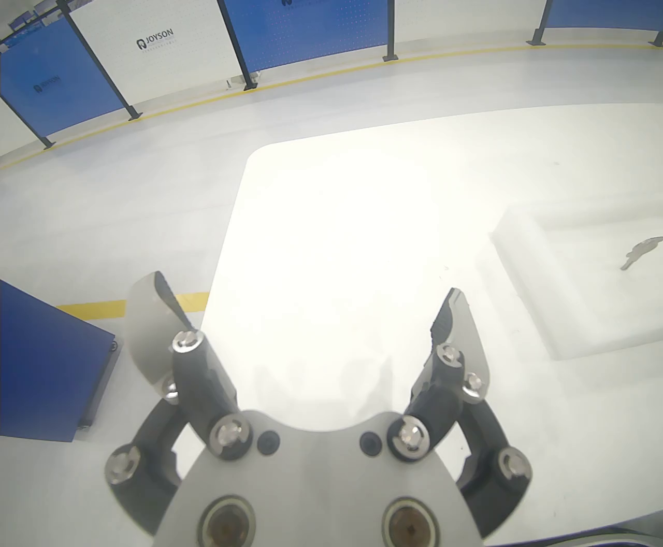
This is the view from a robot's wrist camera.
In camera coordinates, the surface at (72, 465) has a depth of 934 mm.
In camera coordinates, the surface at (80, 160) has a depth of 2365 mm.
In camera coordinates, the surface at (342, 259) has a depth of 323 mm.
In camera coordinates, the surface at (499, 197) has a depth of 339 mm.
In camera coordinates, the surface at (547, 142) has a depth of 389 mm.
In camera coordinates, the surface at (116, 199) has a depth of 1829 mm.
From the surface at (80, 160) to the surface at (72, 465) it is 2822 mm.
